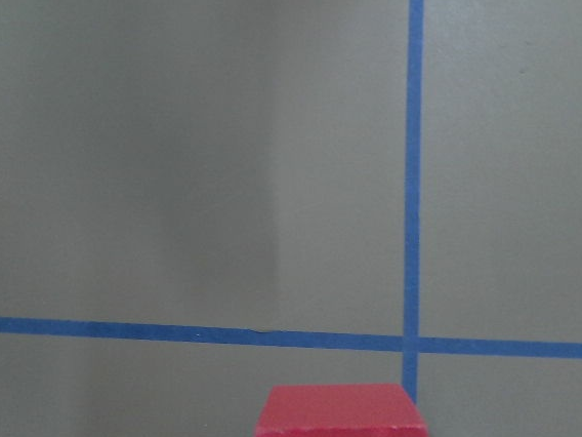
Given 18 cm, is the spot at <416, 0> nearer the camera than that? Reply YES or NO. NO.
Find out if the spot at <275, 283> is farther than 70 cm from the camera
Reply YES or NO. NO.
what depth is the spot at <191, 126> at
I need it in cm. 32.2 cm from the camera.
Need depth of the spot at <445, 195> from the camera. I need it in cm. It's 31.4 cm away.
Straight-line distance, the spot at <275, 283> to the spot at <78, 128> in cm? That's roughly 16.8 cm.
